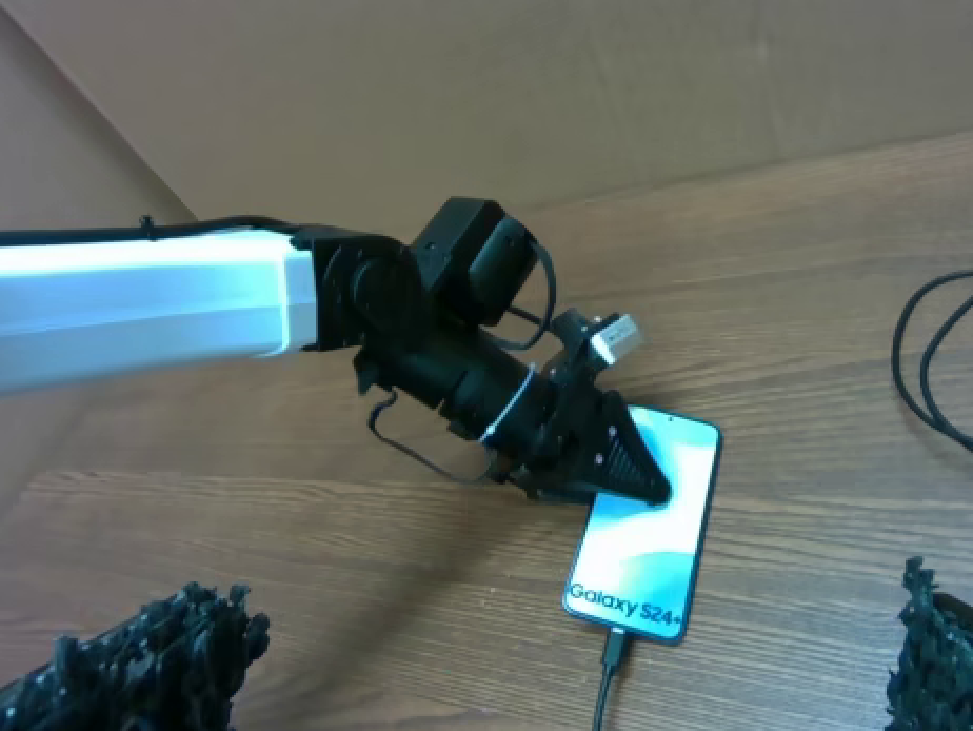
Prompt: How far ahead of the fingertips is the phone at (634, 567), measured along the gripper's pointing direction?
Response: 275 millimeters

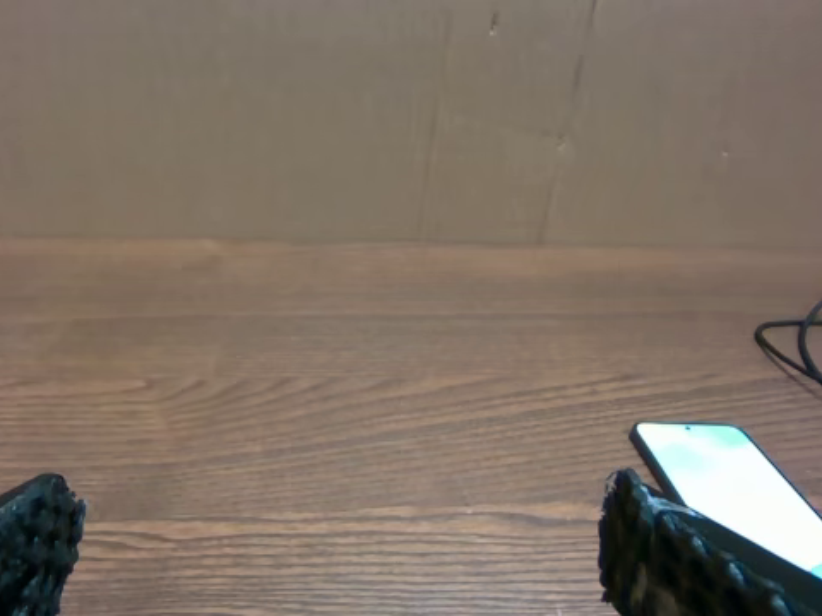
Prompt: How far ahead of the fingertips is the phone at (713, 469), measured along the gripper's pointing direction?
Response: 189 millimeters

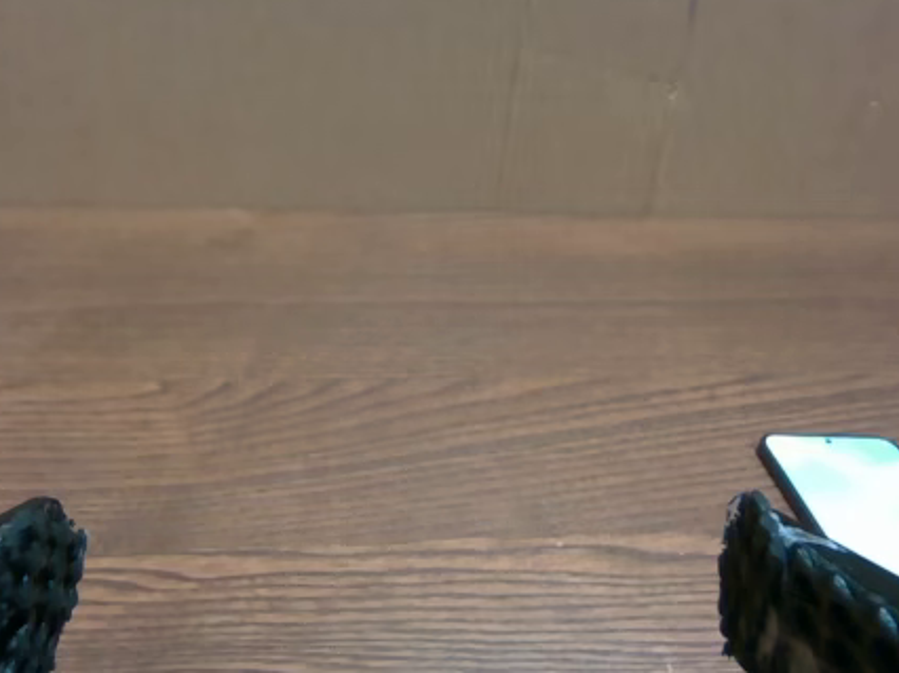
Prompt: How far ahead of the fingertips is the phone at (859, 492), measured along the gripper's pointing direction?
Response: 189 millimeters

